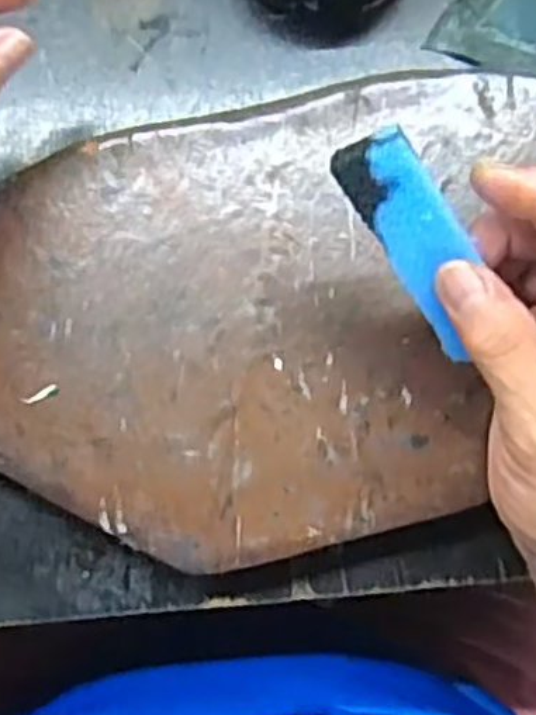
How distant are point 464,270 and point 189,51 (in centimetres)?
17.3

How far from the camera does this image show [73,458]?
350mm

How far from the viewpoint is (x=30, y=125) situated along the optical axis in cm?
38.4

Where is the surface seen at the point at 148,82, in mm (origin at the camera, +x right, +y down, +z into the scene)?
(-52, -119, 390)

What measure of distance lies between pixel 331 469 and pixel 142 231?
118 millimetres

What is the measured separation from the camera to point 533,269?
327 millimetres

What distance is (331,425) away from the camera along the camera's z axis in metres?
0.35

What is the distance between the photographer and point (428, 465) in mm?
354

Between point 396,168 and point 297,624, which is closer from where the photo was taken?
point 396,168

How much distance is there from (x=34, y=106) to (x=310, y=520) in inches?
8.11

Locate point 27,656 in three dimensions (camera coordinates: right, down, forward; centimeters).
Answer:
(-12.5, 15.3, 47.9)

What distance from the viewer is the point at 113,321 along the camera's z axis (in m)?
0.36

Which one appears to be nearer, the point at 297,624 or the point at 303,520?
the point at 303,520

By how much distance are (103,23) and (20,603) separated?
0.800 feet

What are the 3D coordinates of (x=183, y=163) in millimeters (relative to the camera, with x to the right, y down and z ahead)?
(-34, -78, 365)

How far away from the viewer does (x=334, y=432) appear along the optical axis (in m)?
0.35

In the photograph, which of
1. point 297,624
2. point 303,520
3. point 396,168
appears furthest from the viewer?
point 297,624

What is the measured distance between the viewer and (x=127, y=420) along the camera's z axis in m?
0.35

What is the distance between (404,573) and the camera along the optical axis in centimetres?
36.7

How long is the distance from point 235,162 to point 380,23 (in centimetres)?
9.5

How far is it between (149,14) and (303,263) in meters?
0.13

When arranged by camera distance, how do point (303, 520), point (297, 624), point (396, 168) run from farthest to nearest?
point (297, 624)
point (303, 520)
point (396, 168)
